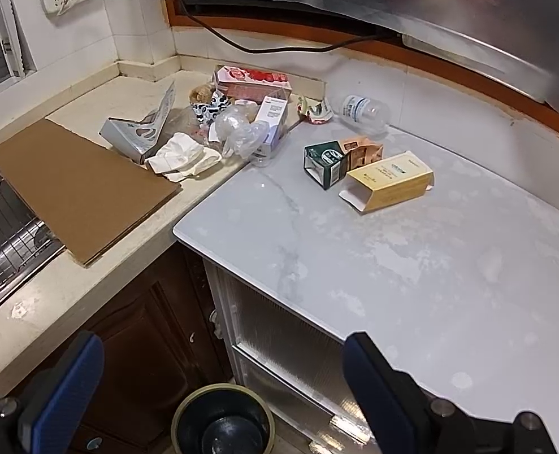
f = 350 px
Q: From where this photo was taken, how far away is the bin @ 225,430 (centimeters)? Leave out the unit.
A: 87.0
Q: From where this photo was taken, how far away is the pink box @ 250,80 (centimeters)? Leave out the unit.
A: 56.2
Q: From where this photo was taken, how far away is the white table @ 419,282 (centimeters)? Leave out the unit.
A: 35.6
